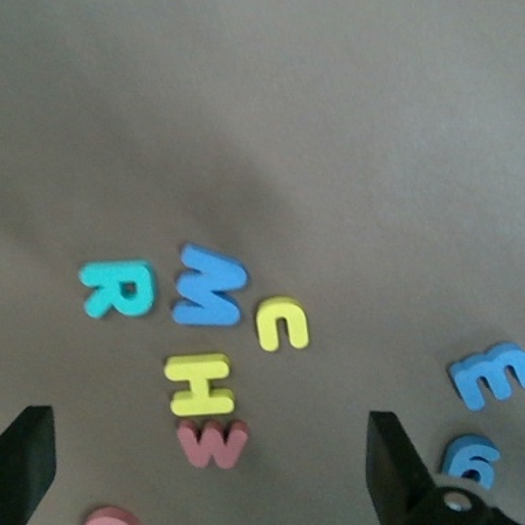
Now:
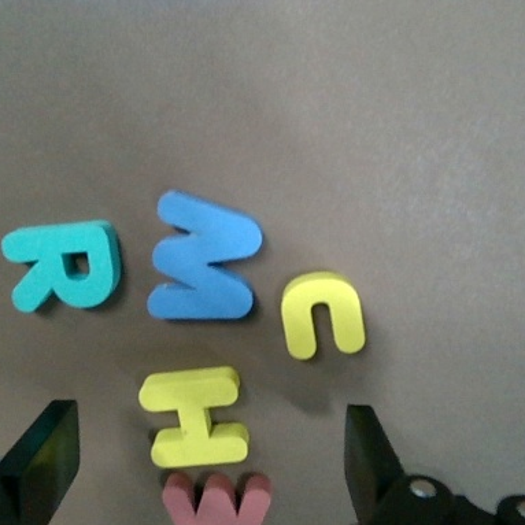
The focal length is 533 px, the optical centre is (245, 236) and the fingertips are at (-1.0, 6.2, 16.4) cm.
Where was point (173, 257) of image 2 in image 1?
[190, 287]
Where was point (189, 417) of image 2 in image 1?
[196, 384]
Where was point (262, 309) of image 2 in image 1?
[244, 318]
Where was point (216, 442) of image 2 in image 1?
[213, 400]
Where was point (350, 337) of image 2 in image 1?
[299, 339]
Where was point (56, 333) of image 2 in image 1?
[113, 331]
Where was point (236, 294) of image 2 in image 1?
[229, 310]
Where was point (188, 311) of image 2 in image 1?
[198, 320]
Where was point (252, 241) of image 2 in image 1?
[241, 279]
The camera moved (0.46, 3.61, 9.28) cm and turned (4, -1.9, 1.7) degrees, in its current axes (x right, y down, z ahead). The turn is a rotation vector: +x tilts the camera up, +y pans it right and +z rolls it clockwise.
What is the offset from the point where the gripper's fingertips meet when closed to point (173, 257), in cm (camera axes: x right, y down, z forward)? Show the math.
In image 1: (190, 287)
Lens distortion: small
With the camera's turn undone = (190, 287) rotated by (-4, 1.9, -1.7) degrees = (209, 326)
Shift in y = 326 - 257 = 69 px
Pixels from centre = 326 - 236 = 90 px
Depth = (focal length * move down - pixels from centre * move ahead) / shift = (533 * 3.61 - 90 * 9.28) / 69 = (1924.13 - 835.2) / 69 = 1088.93 / 69 = 15.8 cm
Right of the camera = (x - centre x) * depth / focal length = (173 - 245) * 15.8 / 533 = -2.1 cm
Down from the camera = (y - centre y) * depth / focal length = (257 - 236) * 15.8 / 533 = 0.6 cm
Offset = (right, down, depth) - fingertips = (-2.1, 0.6, 15.8) - (-1.0, 6.2, 16.4) = (-1.1, -5.6, -0.6) cm
Between the fingers? no
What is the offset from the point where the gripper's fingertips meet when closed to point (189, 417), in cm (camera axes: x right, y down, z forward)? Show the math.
In image 1: (196, 384)
Lens distortion: small
With the camera's turn undone = (196, 384) rotated by (-4, 1.9, -1.7) degrees = (218, 426)
Shift in x = 218 - 189 = 29 px
Pixels from centre = 218 - 245 = -27 px
Depth = (focal length * move right - pixels from centre * move ahead) / shift = (533 * 0.46 - (-27) * 9.28) / 29 = (245.18 - (-250.56)) / 29 = 495.74 / 29 = 17.1 cm
Right of the camera = (x - centre x) * depth / focal length = (189 - 245) * 17.1 / 533 = -1.8 cm
Down from the camera = (y - centre y) * depth / focal length = (417 - 236) * 17.1 / 533 = 5.8 cm
Offset = (right, down, depth) - fingertips = (-1.8, 5.8, 17.1) - (-1.0, 6.2, 16.4) = (-0.8, -0.4, 0.7) cm
Between the fingers? maybe
